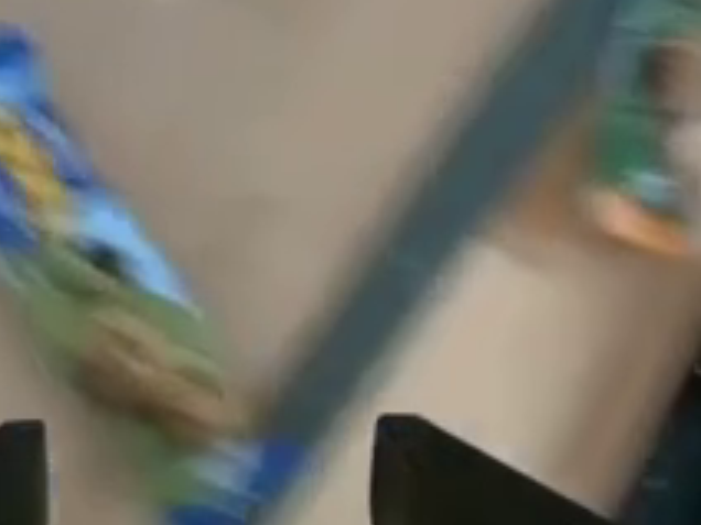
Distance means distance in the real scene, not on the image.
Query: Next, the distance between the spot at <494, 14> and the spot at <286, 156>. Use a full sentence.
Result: Going straight from the spot at <494, 14> to the spot at <286, 156> covers 0.076 m.
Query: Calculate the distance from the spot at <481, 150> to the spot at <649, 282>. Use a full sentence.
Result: Measured point to point, the spot at <481, 150> and the spot at <649, 282> are 0.069 m apart.
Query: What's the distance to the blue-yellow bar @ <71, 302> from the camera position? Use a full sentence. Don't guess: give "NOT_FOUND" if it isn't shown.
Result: In camera coordinates, the blue-yellow bar @ <71, 302> has a depth of 0.254 m.
